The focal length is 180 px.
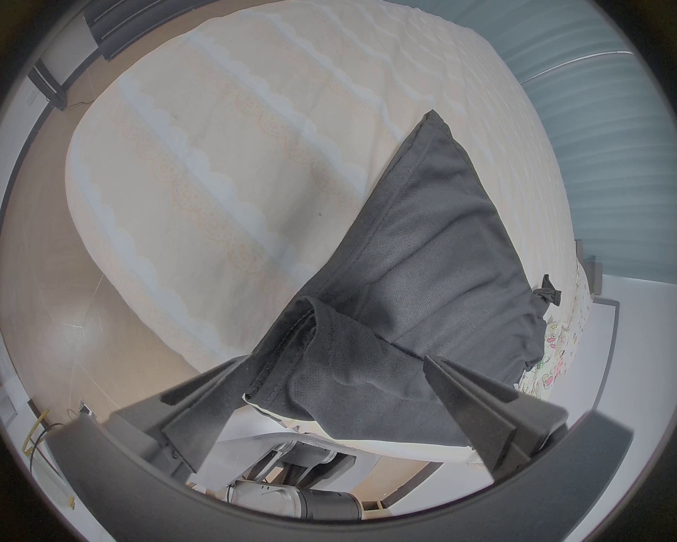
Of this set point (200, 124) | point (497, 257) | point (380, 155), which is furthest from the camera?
point (497, 257)

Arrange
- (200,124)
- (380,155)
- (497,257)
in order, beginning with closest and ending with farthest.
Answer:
(200,124) < (380,155) < (497,257)

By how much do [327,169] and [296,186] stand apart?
0.088ft

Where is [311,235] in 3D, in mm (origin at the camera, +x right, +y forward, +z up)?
(-17, 123, 24)

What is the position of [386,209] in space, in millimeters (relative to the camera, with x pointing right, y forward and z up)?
(36, 128, 45)

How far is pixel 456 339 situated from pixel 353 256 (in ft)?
0.493

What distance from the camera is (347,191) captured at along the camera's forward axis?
0.422 ft

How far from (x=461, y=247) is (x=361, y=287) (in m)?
0.112

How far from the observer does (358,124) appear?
0.420ft

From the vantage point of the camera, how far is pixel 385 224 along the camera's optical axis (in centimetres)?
12.9

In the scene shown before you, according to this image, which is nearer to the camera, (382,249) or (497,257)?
(382,249)

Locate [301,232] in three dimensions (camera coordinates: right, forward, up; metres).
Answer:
(-0.023, 0.120, 0.026)

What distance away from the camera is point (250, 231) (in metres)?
0.109

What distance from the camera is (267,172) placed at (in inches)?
4.33

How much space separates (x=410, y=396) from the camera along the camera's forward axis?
0.482 feet

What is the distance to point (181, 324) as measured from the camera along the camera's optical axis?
0.322ft

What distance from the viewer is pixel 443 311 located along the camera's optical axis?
0.518ft

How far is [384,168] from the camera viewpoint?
137 mm

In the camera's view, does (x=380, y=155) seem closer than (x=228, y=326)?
No

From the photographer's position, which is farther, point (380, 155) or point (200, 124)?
point (380, 155)

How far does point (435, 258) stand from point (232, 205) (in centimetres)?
16.1

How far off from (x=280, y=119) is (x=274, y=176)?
4.9 centimetres

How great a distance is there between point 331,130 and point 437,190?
101mm
